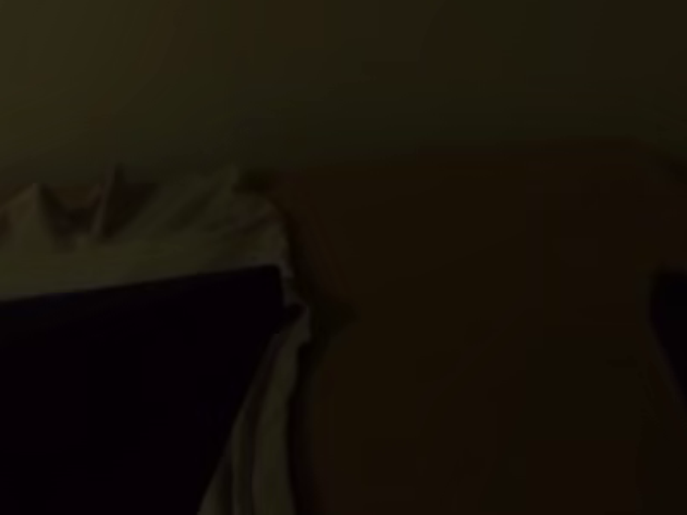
Query: farther from camera: the surface at (242, 502) or the surface at (76, 64)?
Result: The surface at (76, 64)
Query: Which is the more distant of the surface at (495, 397) and the surface at (48, 228)?
Result: The surface at (48, 228)
Query: Determine the distance from the surface at (655, 370) to the surface at (495, 397).
Result: 0.081 m
Query: Along the viewing direction, how far away is the surface at (655, 370)?
Result: 0.262 m
Query: Of the surface at (314, 288) and the surface at (86, 158), which has the smaller depth?
Result: The surface at (314, 288)
Query: What's the straight distance from the surface at (242, 502) over to the surface at (76, 64)?
Result: 0.516 m
Query: In three-dimensional space, how far apart are the surface at (314, 288) and the surface at (48, 228)?
Result: 0.288 m
